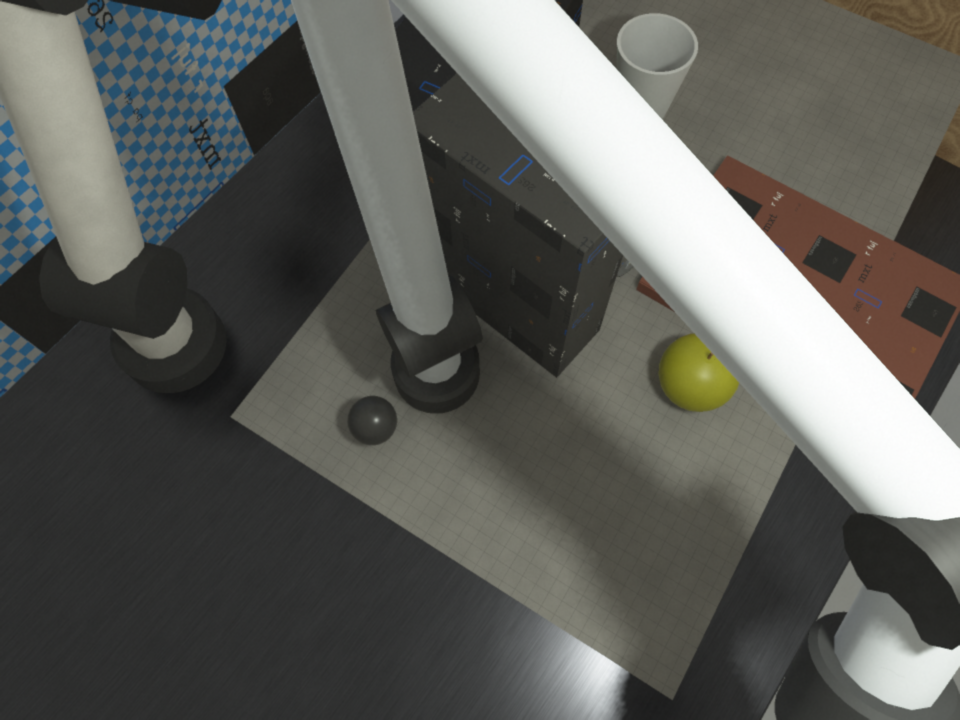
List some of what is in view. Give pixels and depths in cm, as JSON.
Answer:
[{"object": "box", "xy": [512, 231], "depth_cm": 50.4}]

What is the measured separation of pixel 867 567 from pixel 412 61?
0.53 metres

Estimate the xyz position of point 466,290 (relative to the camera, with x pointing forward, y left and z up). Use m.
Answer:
(0.643, 0.011, 0.058)

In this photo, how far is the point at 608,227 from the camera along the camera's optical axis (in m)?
0.28

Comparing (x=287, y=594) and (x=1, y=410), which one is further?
(x=1, y=410)

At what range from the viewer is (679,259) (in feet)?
0.87

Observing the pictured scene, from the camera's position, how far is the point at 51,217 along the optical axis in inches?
19.33

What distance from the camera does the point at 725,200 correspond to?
0.27 meters

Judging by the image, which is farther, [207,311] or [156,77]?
[156,77]

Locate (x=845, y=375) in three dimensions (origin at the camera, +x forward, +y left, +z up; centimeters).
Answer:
(26.4, -12.6, -0.5)

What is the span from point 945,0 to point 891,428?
0.86 m

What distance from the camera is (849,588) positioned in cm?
124.6

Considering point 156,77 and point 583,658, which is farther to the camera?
point 156,77

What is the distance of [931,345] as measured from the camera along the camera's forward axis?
2.097 ft

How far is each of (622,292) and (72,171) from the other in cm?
43.4

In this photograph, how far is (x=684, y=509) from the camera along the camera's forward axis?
0.60m

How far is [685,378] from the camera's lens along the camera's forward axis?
592 millimetres

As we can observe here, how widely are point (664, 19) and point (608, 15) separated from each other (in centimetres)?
12.4
